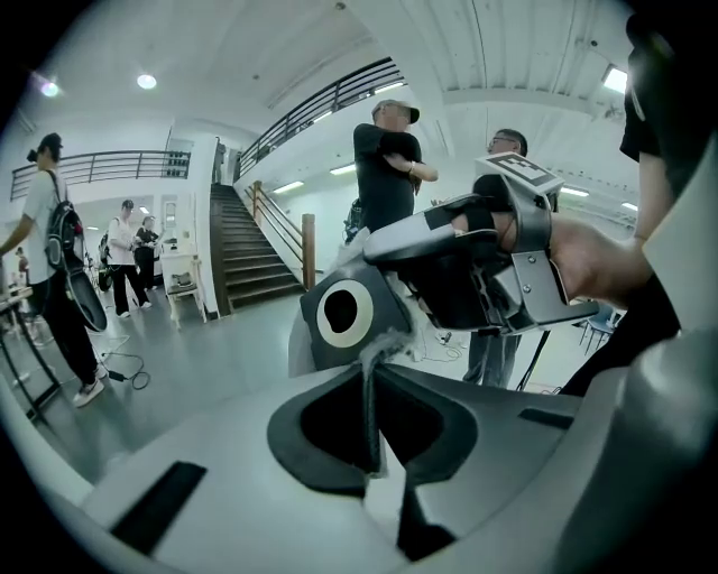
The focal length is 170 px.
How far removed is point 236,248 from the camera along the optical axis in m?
2.515

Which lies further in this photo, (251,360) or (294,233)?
(294,233)

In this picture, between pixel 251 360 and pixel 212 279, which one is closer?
pixel 251 360

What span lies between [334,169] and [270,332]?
2.989 m

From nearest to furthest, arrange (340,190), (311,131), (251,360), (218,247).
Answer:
(251,360) → (218,247) → (311,131) → (340,190)

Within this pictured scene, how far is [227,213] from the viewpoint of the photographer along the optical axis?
118.90 inches

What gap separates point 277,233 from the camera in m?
3.058

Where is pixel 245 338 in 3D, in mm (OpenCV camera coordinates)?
(-1087, 469, 1326)

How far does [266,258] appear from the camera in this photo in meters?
2.767

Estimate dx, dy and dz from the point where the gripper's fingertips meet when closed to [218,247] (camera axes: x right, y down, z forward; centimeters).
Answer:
(-159.1, -48.0, 137.2)

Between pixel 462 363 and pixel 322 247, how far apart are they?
3695 millimetres

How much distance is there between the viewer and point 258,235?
310.1cm

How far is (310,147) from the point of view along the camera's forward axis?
7.372ft

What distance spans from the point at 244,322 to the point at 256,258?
4.834 feet

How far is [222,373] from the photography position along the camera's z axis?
34.66 inches

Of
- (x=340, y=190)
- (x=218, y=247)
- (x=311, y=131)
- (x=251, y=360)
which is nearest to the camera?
(x=251, y=360)

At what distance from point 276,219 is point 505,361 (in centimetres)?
389.0

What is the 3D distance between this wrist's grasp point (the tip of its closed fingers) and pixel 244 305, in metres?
2.447

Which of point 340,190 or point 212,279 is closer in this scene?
point 212,279

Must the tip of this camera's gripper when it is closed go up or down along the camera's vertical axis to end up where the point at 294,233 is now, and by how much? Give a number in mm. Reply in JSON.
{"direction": "up", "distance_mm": 1003}

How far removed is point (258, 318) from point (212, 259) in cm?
82.4

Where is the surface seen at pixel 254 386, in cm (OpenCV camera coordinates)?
(-68.6, 62.0, 85.7)

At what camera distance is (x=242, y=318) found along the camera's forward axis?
1658mm

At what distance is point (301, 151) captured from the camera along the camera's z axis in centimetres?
237.2

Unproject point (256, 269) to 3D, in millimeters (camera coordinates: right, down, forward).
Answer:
(-1745, -274, 2462)

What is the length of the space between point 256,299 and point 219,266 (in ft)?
2.348
